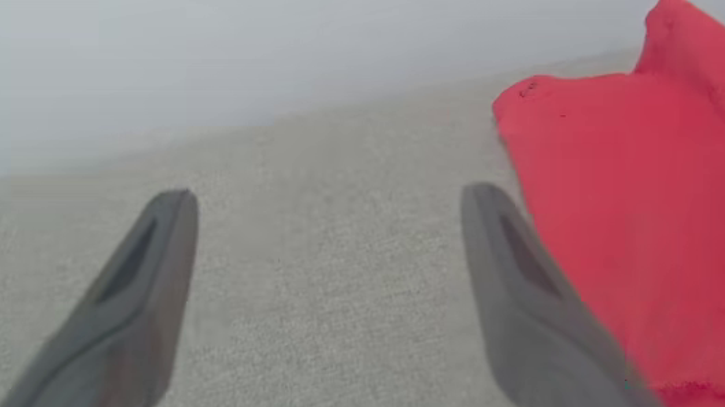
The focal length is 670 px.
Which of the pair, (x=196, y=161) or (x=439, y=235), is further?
(x=196, y=161)

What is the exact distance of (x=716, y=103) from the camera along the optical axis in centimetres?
34.9

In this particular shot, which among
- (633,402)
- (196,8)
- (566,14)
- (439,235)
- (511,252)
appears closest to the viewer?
(633,402)

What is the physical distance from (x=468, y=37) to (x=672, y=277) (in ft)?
1.381

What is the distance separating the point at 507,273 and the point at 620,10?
66.5cm

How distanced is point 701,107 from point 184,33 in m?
0.410

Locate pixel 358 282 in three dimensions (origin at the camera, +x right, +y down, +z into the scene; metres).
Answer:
(-0.002, 0.036, 0.306)

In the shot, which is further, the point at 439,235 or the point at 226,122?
the point at 226,122

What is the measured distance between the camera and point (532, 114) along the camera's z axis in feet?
1.287

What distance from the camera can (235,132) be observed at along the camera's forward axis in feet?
1.453

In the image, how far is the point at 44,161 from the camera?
1.990 feet

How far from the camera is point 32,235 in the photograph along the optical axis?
36.9 cm

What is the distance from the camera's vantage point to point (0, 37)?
21.11 inches

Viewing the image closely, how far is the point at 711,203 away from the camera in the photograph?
0.296 metres

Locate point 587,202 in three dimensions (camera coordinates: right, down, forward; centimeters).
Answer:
(10.8, -0.1, 32.5)

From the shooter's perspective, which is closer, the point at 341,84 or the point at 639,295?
the point at 639,295

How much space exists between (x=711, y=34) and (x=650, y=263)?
163 millimetres

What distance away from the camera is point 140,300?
0.270 ft

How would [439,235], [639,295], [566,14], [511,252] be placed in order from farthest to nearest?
[566,14] > [439,235] > [639,295] > [511,252]

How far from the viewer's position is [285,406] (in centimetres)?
26.0

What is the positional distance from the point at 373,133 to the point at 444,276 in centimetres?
14.0

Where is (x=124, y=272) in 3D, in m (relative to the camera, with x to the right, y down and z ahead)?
(-0.032, 0.009, 0.089)

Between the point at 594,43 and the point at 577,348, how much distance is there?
667mm
